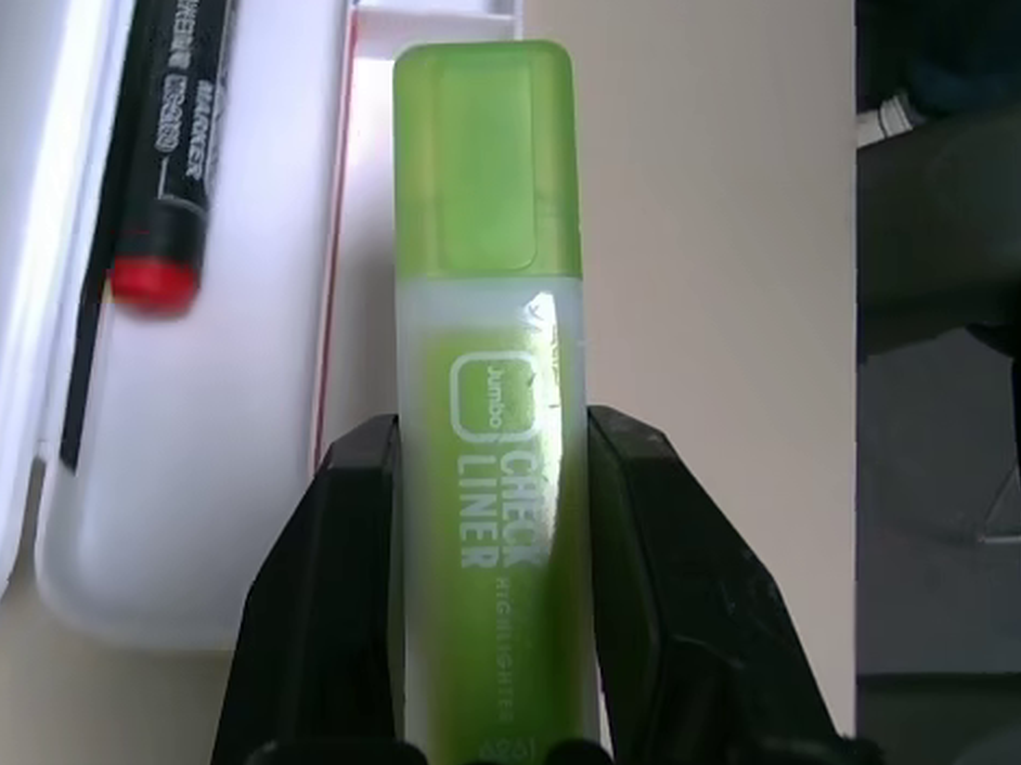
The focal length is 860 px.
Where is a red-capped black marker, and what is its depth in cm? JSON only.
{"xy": [154, 276], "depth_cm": 16.3}
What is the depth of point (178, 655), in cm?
15.7
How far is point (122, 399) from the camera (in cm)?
16.4
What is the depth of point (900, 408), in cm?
93.3
